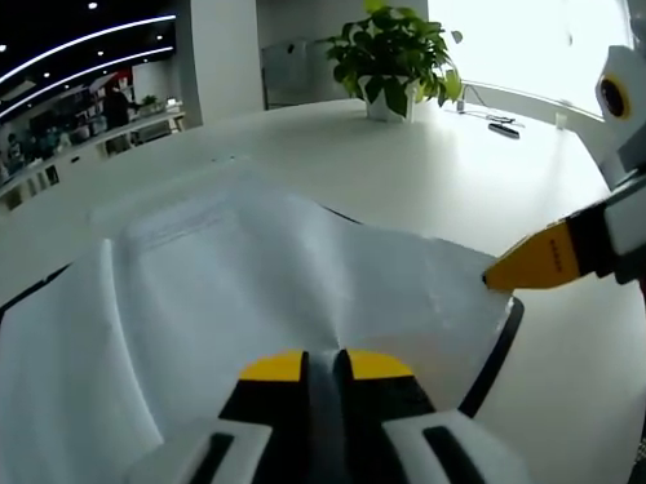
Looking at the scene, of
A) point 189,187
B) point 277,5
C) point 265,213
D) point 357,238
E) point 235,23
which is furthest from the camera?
point 277,5

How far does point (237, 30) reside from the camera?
204.2 centimetres

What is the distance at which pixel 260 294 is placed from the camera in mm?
158

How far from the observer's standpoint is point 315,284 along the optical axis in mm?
161

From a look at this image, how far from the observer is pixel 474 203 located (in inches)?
10.39

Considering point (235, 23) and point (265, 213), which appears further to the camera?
point (235, 23)

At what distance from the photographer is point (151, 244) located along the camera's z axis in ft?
0.663

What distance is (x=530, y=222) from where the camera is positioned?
0.741ft

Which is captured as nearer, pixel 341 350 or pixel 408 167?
pixel 341 350

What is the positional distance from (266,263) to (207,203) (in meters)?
0.136

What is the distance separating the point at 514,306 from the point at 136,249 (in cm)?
29.4

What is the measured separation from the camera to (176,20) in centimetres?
190.0

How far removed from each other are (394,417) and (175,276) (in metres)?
0.163

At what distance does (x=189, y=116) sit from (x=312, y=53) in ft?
5.065

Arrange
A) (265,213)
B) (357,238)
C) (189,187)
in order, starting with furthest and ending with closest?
(189,187), (265,213), (357,238)

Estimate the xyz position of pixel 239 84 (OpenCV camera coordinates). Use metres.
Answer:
(-0.866, -1.621, 2.383)

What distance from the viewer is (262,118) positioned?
832mm

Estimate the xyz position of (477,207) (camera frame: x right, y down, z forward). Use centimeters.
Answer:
(16.5, -3.6, 25.6)

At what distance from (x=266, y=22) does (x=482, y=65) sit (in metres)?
2.883

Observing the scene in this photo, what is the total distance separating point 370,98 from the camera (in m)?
0.610

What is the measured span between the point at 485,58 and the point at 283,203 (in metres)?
2.240

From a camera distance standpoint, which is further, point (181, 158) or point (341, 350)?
point (181, 158)

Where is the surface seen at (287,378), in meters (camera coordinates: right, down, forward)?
(-0.013, 0.049, 0.088)
